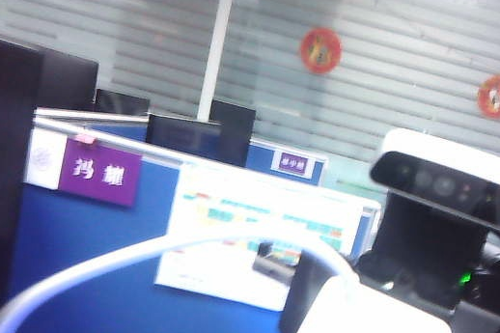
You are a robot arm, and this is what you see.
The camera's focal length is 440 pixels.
depth from camera for the purple sign @ <99, 172>
(Unit: cm)
63 cm
How wide should I open the fingers to get around the purple sign @ <99, 172> in cm?
11 cm
